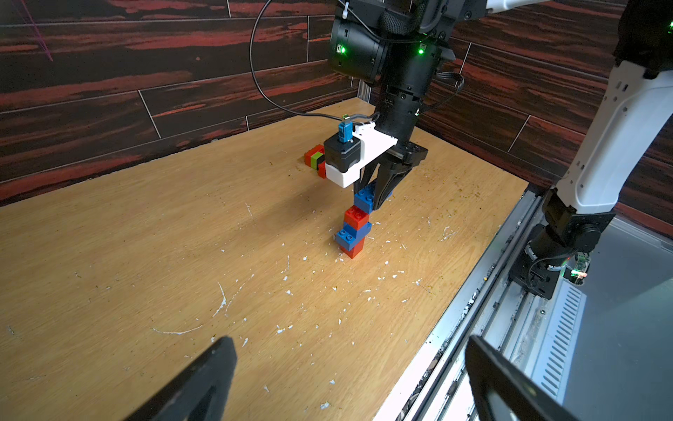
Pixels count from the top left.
**Question:** How far ahead, along the approach direction, is the lego near (356, 218) from the gripper fingers in centimetres?
**Answer:** It's 27.1 cm.

**Question:** Do you need to move left to be aligned with the lego near (356, 218)?
**Answer:** no

